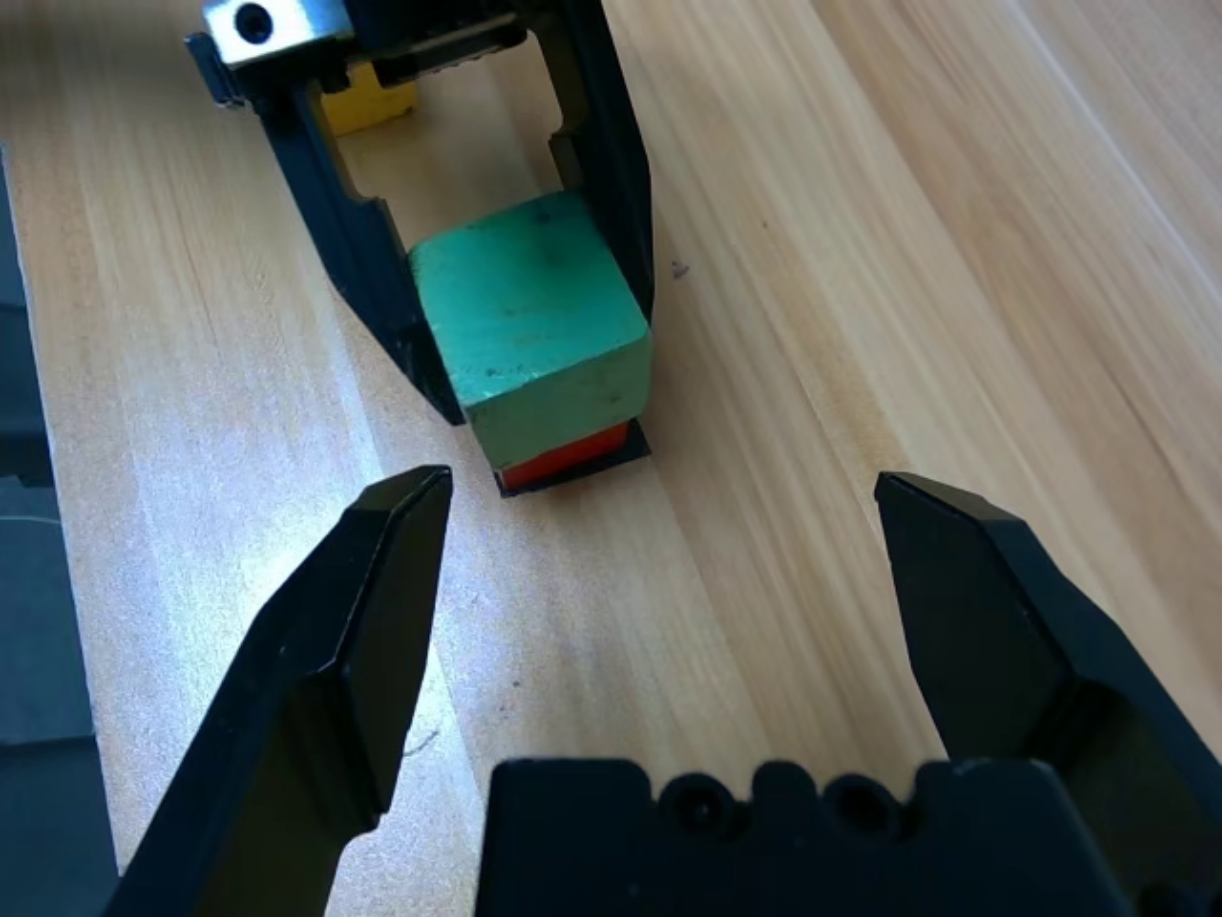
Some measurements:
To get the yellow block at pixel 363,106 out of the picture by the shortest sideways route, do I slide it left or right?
left
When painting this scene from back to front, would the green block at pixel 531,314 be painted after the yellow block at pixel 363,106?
yes
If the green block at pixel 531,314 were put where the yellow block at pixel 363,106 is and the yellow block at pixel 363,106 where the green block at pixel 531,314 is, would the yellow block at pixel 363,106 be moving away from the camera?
no
